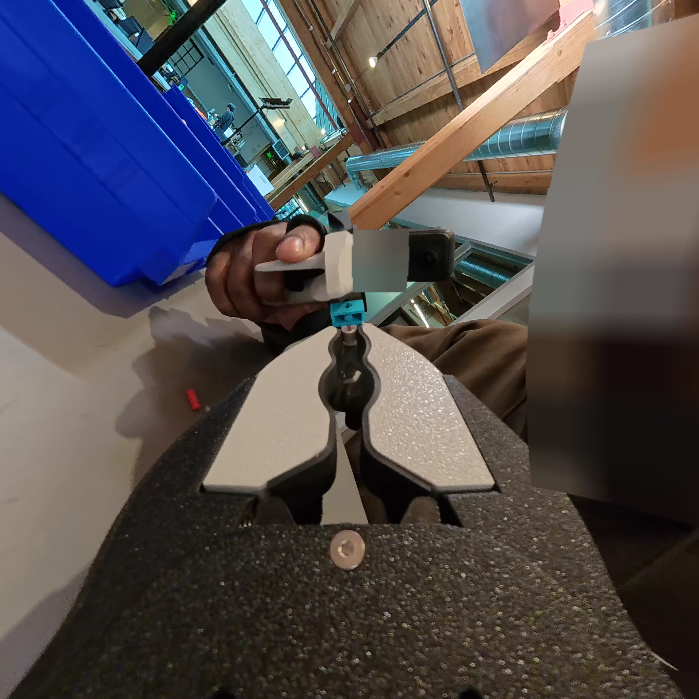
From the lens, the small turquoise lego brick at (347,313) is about 13.3 cm away.
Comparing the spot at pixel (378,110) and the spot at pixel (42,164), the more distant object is the spot at pixel (378,110).
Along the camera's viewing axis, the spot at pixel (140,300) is 22.9 cm out.
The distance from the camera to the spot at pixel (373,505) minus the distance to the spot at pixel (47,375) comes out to 19.3 cm.
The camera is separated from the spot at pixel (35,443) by 11.4 cm.
